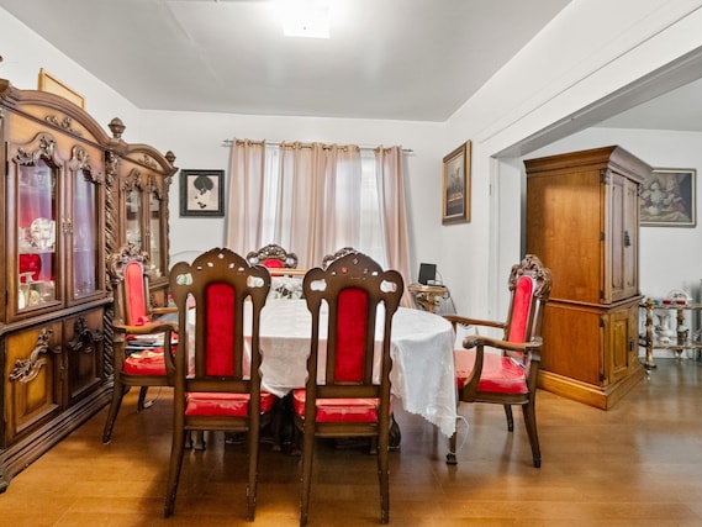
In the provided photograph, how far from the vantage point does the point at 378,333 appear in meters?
2.00

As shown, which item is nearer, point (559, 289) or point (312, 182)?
point (559, 289)

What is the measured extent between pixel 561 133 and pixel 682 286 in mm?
3116

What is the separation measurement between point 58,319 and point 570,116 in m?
3.46

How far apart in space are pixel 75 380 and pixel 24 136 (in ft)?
5.15

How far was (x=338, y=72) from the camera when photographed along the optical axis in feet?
10.8

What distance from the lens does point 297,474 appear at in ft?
6.76

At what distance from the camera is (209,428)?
5.62 ft

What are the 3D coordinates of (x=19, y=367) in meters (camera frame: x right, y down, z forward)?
(-1.79, 0.56, 1.99)

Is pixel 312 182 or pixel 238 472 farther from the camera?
pixel 312 182

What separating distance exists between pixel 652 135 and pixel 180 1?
508 cm

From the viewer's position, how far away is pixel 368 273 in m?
1.60

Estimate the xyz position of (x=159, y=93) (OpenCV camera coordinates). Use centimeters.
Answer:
(-191, -169, 375)

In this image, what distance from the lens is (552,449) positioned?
2.41 metres

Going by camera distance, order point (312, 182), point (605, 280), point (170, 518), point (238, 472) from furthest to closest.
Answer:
point (312, 182) → point (605, 280) → point (238, 472) → point (170, 518)

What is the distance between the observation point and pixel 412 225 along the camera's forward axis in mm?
4643

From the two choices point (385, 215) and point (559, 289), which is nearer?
point (559, 289)

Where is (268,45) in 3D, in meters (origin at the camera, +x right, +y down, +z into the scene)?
(-0.62, -1.63, 2.85)

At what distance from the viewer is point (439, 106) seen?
4.13m

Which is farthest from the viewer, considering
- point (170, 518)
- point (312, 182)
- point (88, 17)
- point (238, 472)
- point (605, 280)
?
point (312, 182)

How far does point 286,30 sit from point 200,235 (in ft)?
8.22

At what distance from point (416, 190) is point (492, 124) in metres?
1.32

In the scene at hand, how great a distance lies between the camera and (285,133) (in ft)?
14.3
